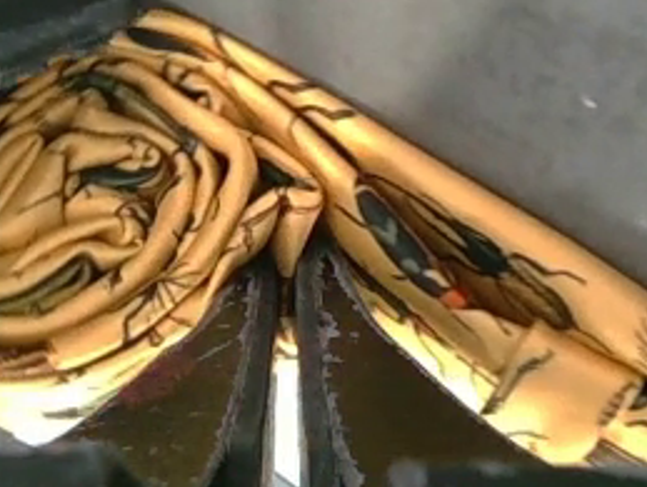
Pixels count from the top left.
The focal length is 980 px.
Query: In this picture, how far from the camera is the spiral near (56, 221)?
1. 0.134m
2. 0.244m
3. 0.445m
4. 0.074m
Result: 1
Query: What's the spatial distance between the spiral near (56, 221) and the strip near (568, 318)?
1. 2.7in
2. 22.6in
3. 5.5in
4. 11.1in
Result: 1
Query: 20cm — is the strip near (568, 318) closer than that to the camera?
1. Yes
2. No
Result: 1
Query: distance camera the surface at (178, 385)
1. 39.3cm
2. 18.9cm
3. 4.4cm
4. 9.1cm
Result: 4
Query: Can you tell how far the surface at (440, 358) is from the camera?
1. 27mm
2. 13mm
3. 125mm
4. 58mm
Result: 3
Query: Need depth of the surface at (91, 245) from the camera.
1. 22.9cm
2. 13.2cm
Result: 2
